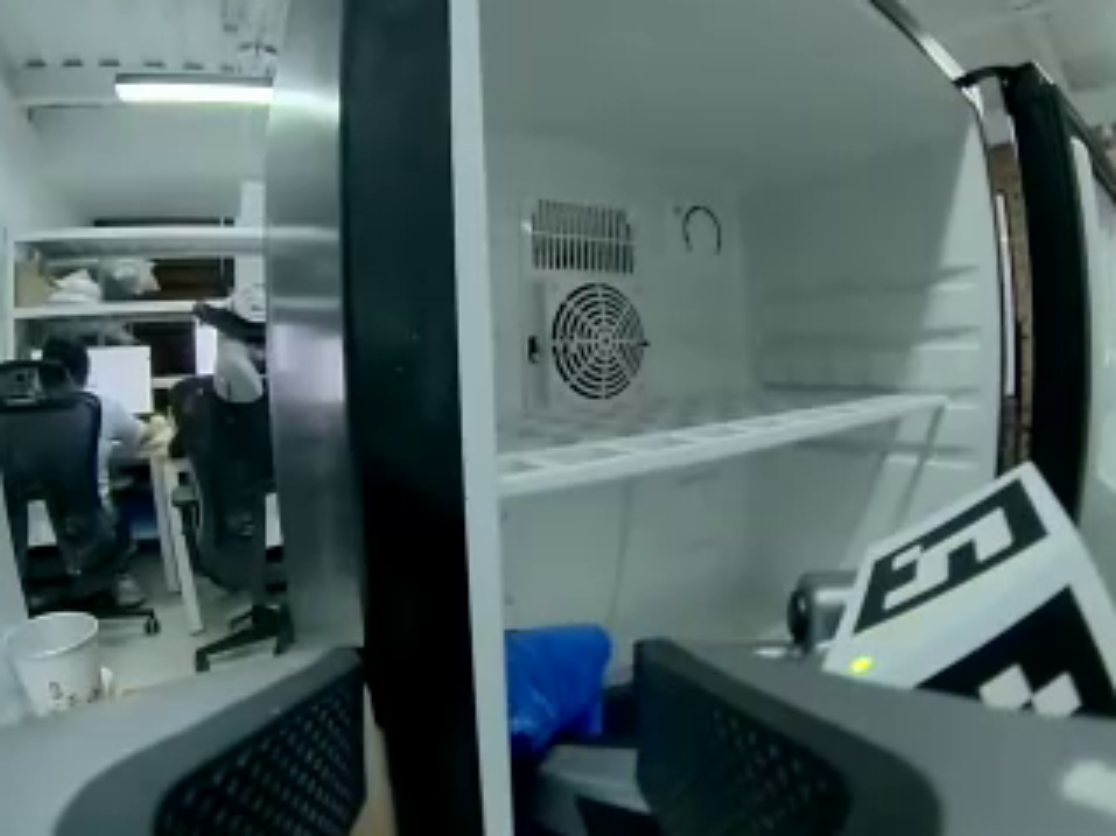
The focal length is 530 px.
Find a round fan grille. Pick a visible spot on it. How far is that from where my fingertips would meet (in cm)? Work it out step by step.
Where the fingertips would meet: at (532, 625), depth ≈ 11.0 cm
Round fan grille: at (596, 327), depth ≈ 35.5 cm
Ahead = object depth - fingertip depth = 35.5 - 11.0 = 24.5 cm
Right of the fingertips ≈ 6.0 cm
Down from the fingertips ≈ -9.2 cm
Total distance = sqrt(ahead^2 + right^2 + down^2) = sqrt(24.5^2 + 6.0^2 + (-9.2)^2) = 26.8 cm
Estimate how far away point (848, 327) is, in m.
0.359
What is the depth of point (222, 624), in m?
2.074
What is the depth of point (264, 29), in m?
2.386
